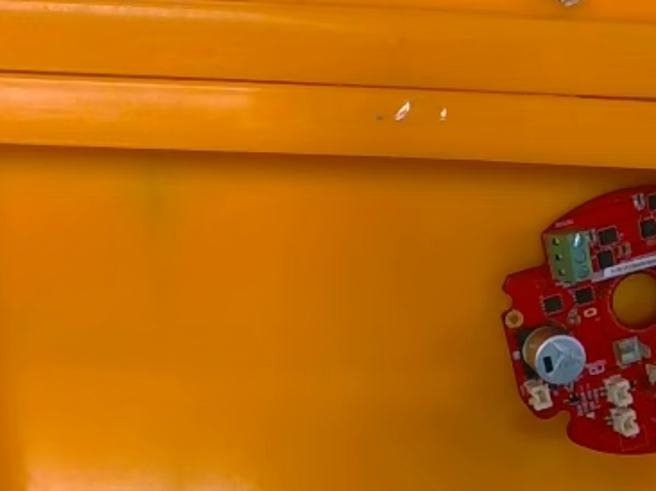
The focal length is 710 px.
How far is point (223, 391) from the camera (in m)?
0.248
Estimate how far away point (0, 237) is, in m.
0.228
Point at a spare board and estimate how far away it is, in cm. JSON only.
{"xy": [638, 318], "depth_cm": 24.0}
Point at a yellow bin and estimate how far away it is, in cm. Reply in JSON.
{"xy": [260, 379], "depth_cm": 24.7}
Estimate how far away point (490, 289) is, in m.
0.238
